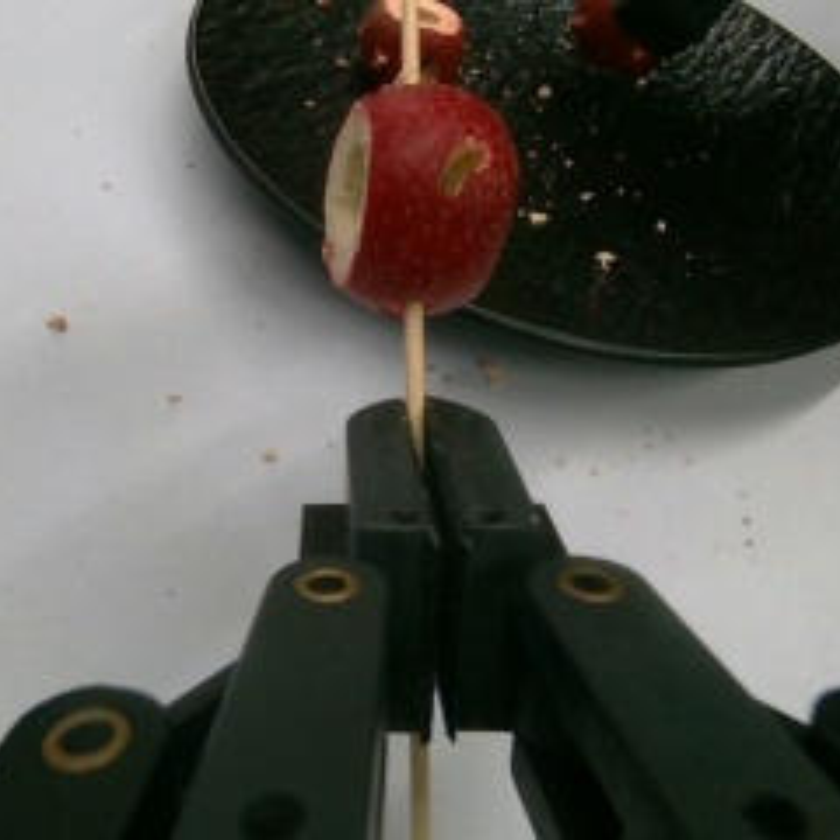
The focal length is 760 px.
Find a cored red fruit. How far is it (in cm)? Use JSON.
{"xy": [421, 180], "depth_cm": 8.1}
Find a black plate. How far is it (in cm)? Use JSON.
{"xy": [719, 173], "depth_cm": 22.3}
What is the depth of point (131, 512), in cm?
14.3
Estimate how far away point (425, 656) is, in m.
0.079
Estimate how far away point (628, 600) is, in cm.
6.7
